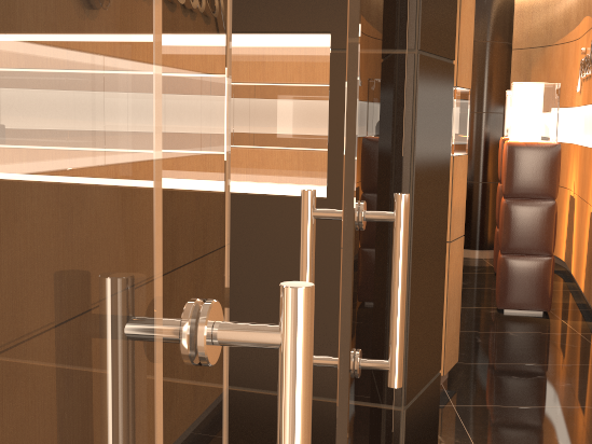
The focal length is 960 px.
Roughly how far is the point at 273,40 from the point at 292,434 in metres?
1.84

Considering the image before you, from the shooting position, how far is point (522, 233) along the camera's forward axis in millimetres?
8152

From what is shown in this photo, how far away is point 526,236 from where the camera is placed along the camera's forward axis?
8.15 metres

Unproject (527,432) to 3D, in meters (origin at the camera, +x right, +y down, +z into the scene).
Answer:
(1.25, 1.14, 5.05)

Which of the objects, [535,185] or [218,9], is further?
[535,185]

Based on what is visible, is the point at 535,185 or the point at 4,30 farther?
the point at 535,185

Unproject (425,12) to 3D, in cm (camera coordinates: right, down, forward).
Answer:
(31, -50, 230)

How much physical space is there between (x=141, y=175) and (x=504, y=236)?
7.88m

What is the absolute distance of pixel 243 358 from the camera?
252cm

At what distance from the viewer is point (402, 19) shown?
2.13 metres

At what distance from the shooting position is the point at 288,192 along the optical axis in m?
2.43

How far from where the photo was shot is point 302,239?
1.54 meters

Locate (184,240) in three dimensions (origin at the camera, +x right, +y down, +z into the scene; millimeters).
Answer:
(-72, 12, 625)

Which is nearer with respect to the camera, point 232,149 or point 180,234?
point 180,234

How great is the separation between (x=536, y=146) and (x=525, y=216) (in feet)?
1.98

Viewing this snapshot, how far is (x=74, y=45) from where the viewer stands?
1.48 ft

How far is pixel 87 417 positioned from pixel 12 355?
0.30ft

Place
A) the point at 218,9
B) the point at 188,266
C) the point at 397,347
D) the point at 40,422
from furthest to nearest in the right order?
the point at 397,347
the point at 218,9
the point at 188,266
the point at 40,422

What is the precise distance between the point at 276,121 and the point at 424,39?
1.37 feet

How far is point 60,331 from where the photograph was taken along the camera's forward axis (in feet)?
1.46

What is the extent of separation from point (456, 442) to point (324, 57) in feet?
10.0

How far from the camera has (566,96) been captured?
1099 cm

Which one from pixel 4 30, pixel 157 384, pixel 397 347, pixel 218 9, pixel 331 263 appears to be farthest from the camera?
pixel 331 263
